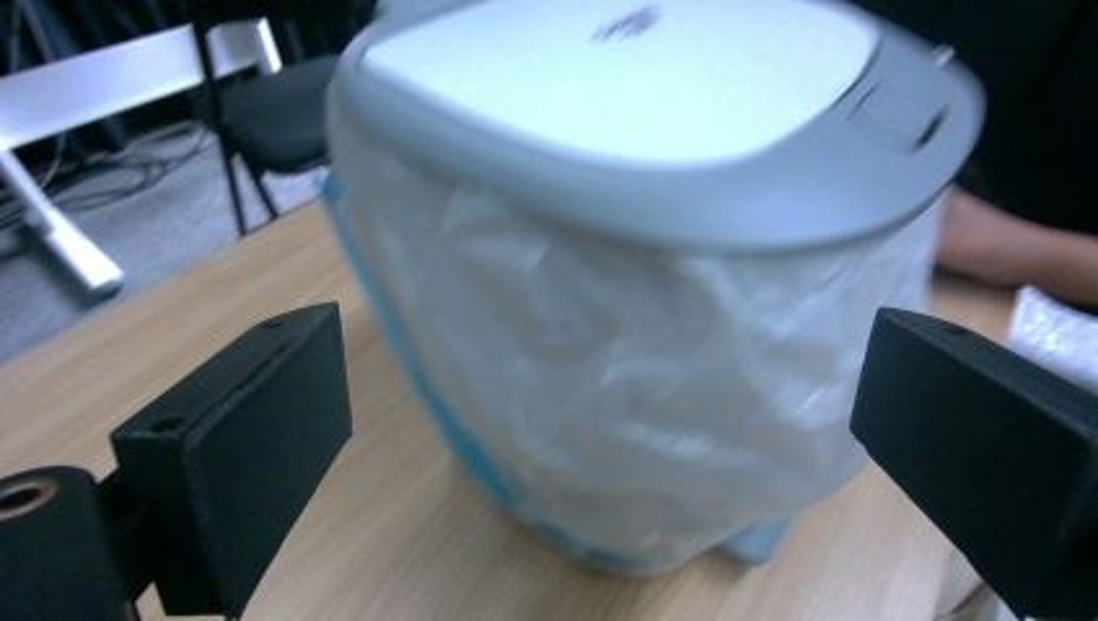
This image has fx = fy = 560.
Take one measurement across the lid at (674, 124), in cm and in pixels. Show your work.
True span ≈ 18.5 cm
Edge pixels: (363, 124), (977, 124)
Span in the image = 977 - 363 = 614 px
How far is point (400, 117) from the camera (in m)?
0.17
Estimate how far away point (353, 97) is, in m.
0.18
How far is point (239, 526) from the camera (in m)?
0.07
